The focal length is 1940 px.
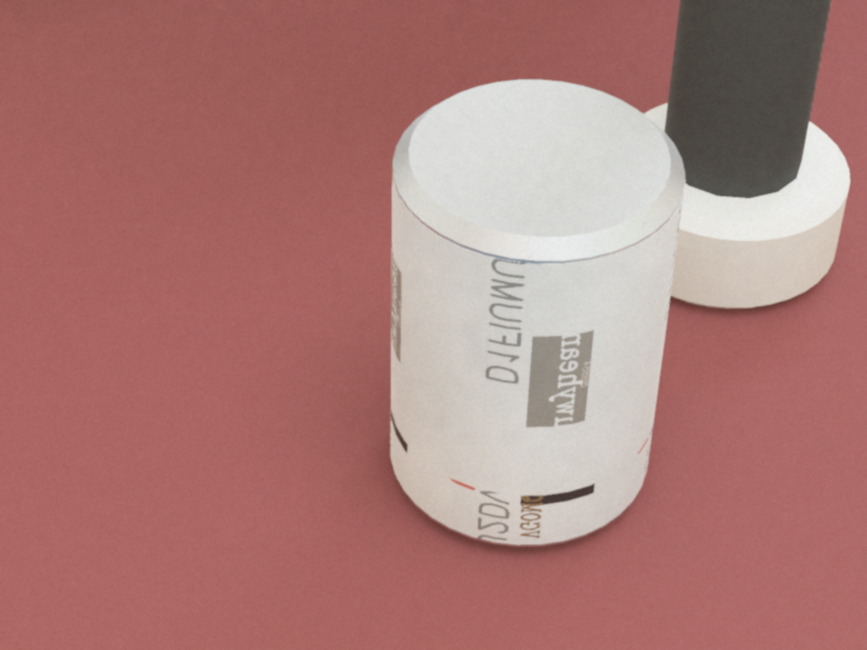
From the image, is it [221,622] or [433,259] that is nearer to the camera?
[433,259]

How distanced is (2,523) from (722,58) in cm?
24.6

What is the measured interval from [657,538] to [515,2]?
27.7 centimetres

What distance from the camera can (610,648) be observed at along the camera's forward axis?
20.07 inches

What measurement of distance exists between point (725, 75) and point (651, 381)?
108mm

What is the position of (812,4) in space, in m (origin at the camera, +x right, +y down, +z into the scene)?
(0.109, -0.092, 0.556)

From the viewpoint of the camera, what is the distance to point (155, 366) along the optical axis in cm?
58.7

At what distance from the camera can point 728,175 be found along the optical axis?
1.946ft

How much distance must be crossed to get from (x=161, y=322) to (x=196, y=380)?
29 millimetres

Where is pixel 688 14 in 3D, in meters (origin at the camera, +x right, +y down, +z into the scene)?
(0.075, -0.091, 0.570)

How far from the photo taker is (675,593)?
52.4 cm

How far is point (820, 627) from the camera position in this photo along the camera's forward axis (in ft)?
1.695

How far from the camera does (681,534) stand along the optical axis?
1.773 ft

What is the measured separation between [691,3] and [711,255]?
7.8 cm

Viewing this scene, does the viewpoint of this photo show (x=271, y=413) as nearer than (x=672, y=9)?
Yes

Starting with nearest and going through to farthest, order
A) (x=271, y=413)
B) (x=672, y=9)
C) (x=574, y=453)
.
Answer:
(x=574, y=453)
(x=271, y=413)
(x=672, y=9)

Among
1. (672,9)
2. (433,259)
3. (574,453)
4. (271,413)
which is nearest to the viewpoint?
(433,259)

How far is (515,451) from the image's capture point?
19.93 inches

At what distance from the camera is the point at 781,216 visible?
1.942ft

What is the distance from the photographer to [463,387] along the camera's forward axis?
1.630ft

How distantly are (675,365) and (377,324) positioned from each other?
3.65 inches

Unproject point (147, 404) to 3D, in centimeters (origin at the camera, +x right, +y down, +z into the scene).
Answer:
(-8.5, 2.4, 57.5)

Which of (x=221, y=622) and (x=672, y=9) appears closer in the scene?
(x=221, y=622)
